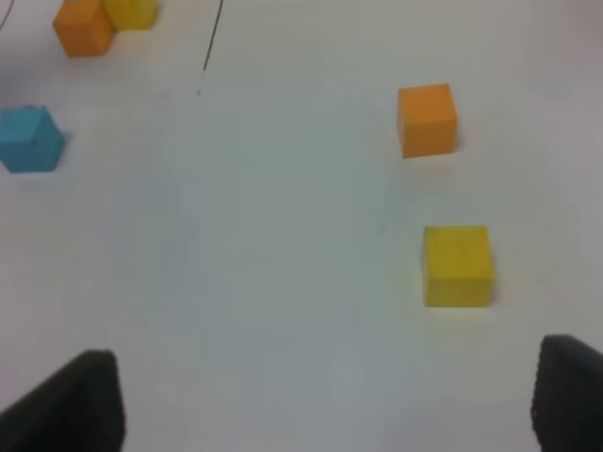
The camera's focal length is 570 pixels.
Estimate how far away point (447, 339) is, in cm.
35.2
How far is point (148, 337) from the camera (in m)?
0.36
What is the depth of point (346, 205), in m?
0.42
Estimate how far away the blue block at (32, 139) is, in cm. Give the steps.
Physical size ≈ 5.0 cm
Edges: (32, 106), (32, 171)
Apparent size = 171 - 106 = 65 px
Depth = focal length · physical size / apparent size = 570 · 5.0 / 65 = 43.8 cm
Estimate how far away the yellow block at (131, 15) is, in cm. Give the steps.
Physical size ≈ 4.5 cm
Edges: (108, 15), (155, 15)
Apparent size = 155 - 108 = 47 px
Depth = focal length · physical size / apparent size = 570 · 4.5 / 47 = 54.6 cm
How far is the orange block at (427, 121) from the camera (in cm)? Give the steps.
Physical size ≈ 5.1 cm
Edges: (423, 87), (431, 154)
Apparent size = √((431 - 423)² + (154 - 87)²) = 67 px
Depth = focal length · physical size / apparent size = 570 · 5.1 / 67 = 43.4 cm
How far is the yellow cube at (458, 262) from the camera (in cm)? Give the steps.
Physical size ≈ 5.0 cm
Edges: (458, 226), (458, 306)
Apparent size = 306 - 226 = 80 px
Depth = focal length · physical size / apparent size = 570 · 5.0 / 80 = 35.6 cm
